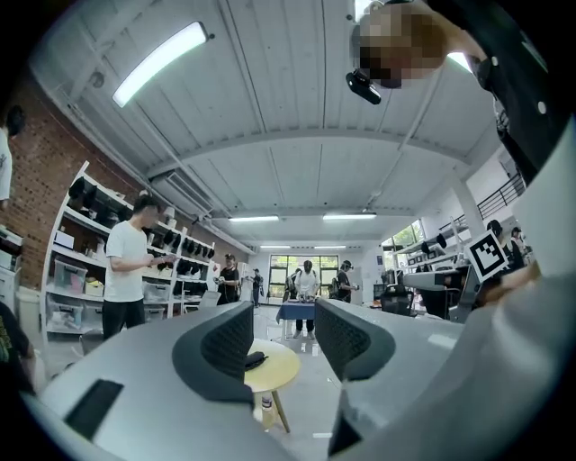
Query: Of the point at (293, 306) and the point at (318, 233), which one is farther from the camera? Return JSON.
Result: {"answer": "point at (318, 233)"}
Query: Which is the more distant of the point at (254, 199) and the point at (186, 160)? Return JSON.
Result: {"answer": "point at (254, 199)"}
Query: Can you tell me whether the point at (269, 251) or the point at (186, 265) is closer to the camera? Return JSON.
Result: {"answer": "point at (186, 265)"}
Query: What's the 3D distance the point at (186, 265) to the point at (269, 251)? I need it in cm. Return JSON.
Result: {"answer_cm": 410}
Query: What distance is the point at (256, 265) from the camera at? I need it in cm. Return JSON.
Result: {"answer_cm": 625}
